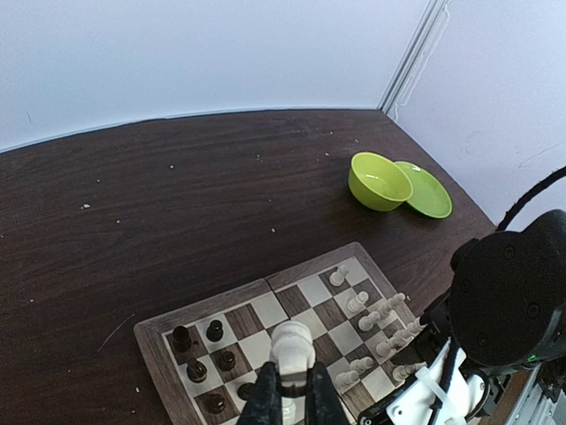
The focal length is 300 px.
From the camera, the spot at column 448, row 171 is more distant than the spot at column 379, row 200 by 30cm.
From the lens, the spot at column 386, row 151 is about 63cm away.
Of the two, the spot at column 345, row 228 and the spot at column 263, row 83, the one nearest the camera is the spot at column 345, row 228.
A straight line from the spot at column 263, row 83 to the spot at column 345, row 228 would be 36cm long.
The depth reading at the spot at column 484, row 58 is 55cm.
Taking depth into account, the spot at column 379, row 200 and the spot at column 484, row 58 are 52cm apart.
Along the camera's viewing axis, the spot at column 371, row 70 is 70cm out.
